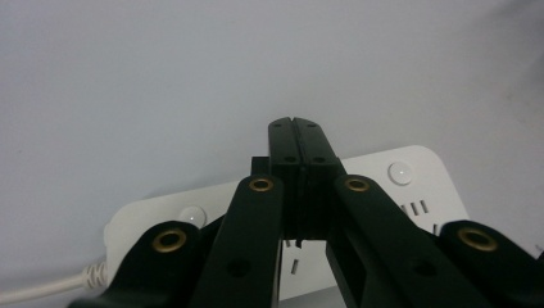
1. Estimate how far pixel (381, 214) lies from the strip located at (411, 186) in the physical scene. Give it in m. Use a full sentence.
Between the strip located at (411, 186) and pixel (381, 214), the distance is 0.117 metres.
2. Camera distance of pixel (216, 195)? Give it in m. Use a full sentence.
The photo places pixel (216, 195) at a depth of 0.159 metres.
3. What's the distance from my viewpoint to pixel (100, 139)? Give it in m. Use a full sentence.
In this image, the depth of pixel (100, 139) is roughly 0.201 metres.
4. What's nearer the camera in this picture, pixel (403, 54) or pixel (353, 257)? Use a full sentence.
Of pixel (353, 257) and pixel (403, 54), the one nearer the lens is pixel (353, 257).
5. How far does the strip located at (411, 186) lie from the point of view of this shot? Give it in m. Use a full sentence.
The strip located at (411, 186) has a depth from the camera of 0.167 metres.
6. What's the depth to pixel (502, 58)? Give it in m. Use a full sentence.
The z-distance from the camera to pixel (502, 58) is 0.253 metres.
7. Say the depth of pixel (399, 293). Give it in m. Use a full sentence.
Pixel (399, 293) lies at roughly 0.047 metres from the camera.
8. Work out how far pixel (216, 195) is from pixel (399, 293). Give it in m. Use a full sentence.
The distance from pixel (216, 195) to pixel (399, 293) is 0.124 metres.
